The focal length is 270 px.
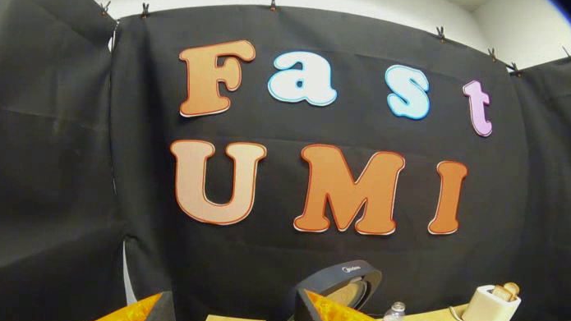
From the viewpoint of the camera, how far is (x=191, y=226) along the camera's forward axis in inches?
32.87

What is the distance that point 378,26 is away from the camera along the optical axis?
2.971 ft

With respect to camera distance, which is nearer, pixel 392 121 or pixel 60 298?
pixel 60 298

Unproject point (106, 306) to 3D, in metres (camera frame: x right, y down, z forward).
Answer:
(-0.580, 0.560, 0.597)

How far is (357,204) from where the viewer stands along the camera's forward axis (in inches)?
32.69

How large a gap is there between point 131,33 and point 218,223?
0.938 meters

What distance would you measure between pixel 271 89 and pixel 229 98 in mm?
145

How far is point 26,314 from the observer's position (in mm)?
257

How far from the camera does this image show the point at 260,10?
880mm

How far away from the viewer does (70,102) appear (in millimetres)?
565

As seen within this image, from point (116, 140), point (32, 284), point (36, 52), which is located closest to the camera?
point (32, 284)

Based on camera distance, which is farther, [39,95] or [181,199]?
[181,199]

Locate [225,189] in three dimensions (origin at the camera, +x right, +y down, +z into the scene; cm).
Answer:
(-19.3, 10.6, 82.8)

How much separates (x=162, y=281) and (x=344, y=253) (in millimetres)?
728

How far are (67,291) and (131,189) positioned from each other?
1.579 ft

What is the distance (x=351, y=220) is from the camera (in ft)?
2.716

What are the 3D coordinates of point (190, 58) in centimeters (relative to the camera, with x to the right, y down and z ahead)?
(-32.3, -43.0, 84.4)

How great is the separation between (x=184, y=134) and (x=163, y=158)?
0.434 feet

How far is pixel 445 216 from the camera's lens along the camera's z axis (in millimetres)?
853

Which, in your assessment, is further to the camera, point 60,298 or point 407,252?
point 407,252

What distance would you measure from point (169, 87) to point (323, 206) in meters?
0.698

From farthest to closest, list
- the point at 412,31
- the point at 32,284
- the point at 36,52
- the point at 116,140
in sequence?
the point at 412,31, the point at 116,140, the point at 36,52, the point at 32,284

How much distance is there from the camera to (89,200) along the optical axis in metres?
0.630
